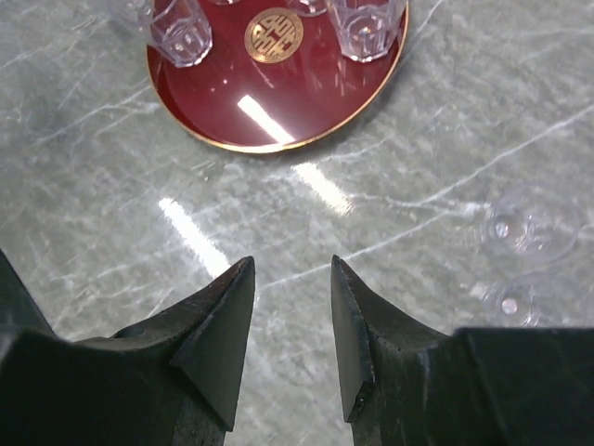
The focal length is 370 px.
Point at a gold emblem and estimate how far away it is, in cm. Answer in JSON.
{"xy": [273, 37], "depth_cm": 42.4}
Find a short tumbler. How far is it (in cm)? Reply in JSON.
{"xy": [366, 23], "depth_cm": 36.0}
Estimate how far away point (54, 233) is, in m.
0.443
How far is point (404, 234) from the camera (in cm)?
36.8
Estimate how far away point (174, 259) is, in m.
0.409
